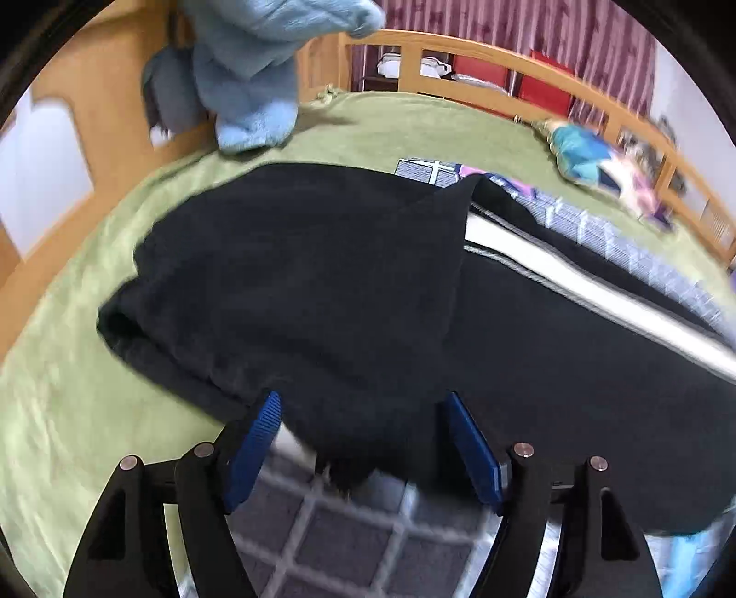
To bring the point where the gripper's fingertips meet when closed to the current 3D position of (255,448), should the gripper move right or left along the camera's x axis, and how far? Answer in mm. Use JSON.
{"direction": "left", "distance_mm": 35}

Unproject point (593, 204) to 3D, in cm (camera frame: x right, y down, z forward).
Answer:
(43.7, -22.0, 37.1)

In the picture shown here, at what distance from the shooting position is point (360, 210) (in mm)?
217

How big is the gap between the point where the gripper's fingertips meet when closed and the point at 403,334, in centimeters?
3.5

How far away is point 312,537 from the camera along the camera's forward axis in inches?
4.05

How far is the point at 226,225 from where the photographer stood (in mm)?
201

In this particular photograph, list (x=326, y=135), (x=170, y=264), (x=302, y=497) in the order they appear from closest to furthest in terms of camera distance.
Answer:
1. (x=302, y=497)
2. (x=170, y=264)
3. (x=326, y=135)

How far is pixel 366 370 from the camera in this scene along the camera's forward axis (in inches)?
5.03

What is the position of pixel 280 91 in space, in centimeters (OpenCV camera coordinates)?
(-13.3, -36.5, 32.8)

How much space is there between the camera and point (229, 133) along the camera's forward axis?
308mm

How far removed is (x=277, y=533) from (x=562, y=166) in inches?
25.99

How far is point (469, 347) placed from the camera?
0.145m

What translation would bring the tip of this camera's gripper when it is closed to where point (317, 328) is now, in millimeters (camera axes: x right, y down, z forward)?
(-23, -31, 11)

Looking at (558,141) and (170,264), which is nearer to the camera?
(170,264)

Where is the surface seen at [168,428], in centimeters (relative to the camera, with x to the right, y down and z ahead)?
(-11.6, 6.4, 12.9)

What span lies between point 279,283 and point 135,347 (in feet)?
0.379

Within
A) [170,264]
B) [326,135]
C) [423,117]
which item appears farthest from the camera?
[423,117]

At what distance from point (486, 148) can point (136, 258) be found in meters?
0.575

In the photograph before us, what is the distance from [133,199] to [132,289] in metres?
0.212

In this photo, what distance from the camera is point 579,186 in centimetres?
38.5

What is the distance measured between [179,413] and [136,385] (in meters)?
0.044

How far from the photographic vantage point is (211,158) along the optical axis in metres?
0.327

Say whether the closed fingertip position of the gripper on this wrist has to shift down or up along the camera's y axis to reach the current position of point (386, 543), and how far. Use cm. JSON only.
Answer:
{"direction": "down", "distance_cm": 7.1}

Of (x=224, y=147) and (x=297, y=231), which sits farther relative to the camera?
(x=224, y=147)

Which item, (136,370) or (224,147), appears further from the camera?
(224,147)

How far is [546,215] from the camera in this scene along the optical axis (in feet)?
0.766

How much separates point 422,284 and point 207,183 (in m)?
0.305
